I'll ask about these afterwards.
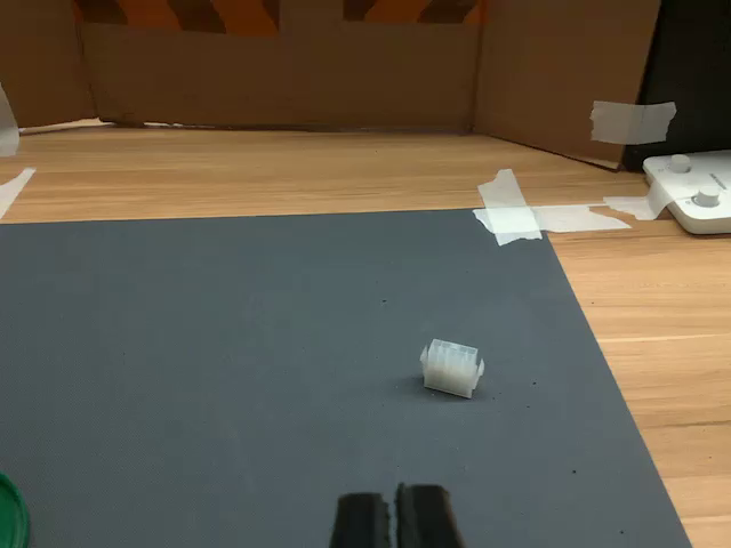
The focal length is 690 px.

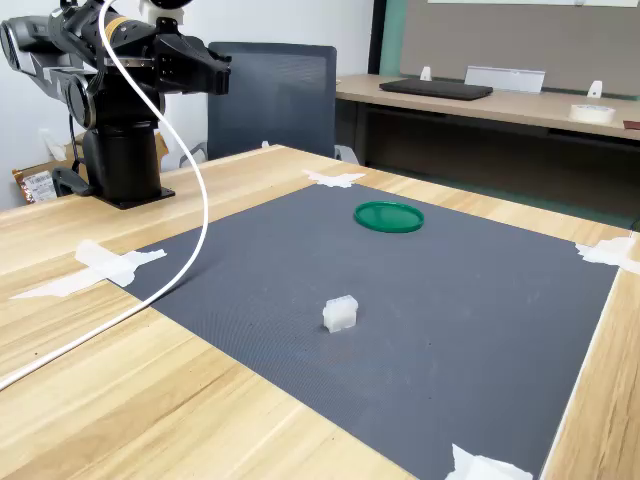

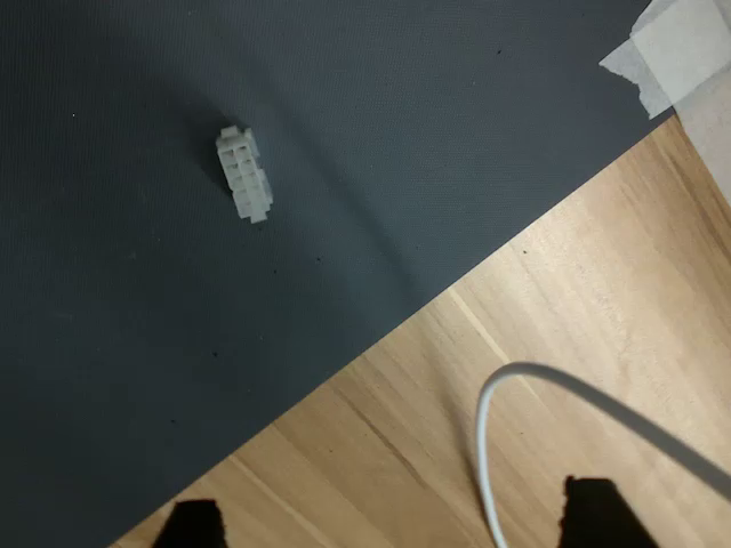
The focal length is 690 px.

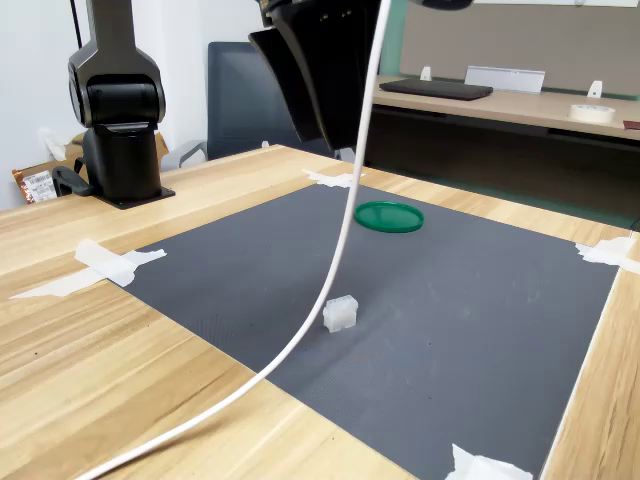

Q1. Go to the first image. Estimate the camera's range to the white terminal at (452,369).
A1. 13.2 inches.

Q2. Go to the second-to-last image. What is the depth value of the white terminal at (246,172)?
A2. 8.5 inches.

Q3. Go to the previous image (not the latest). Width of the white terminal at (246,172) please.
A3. 0.4 inches.

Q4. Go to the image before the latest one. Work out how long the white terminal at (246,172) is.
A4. 1.2 inches.

